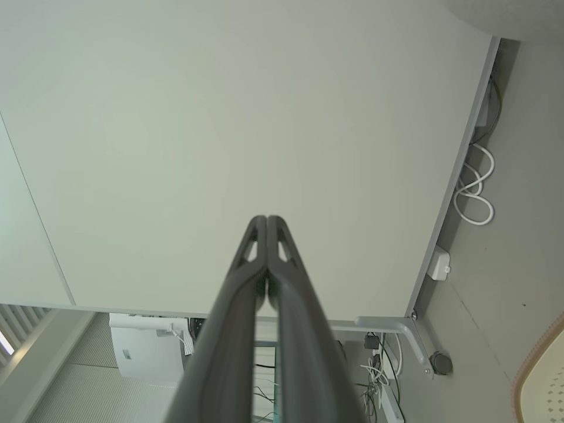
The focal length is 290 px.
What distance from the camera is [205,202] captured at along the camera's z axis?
79.9 centimetres

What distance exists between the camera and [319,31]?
603 millimetres

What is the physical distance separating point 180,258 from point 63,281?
1.477 ft

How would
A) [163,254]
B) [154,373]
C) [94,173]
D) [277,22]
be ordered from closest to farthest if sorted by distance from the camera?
[277,22] → [94,173] → [163,254] → [154,373]

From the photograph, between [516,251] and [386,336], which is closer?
[516,251]

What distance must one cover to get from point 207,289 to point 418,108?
0.812 metres

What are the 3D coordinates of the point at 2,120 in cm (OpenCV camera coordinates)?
(-72.0, -23.5, 67.9)

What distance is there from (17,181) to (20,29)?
0.412 m

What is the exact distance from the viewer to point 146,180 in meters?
0.764

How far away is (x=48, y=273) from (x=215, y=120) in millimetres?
809

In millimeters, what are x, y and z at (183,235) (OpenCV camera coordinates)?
(-297, 71, 853)

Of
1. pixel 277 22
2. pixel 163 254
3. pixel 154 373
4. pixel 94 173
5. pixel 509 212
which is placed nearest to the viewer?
pixel 277 22

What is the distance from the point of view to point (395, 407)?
1.233 metres

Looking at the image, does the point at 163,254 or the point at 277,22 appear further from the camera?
the point at 163,254

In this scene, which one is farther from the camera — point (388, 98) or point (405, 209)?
point (405, 209)

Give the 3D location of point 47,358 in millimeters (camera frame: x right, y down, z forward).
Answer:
(-2077, 1306, 2384)

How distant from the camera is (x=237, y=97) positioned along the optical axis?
2.180ft

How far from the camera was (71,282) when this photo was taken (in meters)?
0.947

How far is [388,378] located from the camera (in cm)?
135.1

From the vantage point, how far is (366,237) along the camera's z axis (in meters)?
0.862

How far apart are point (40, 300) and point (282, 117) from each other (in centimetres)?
107.6

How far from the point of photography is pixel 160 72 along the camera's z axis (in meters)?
0.634

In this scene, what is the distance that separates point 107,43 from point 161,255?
1.925ft
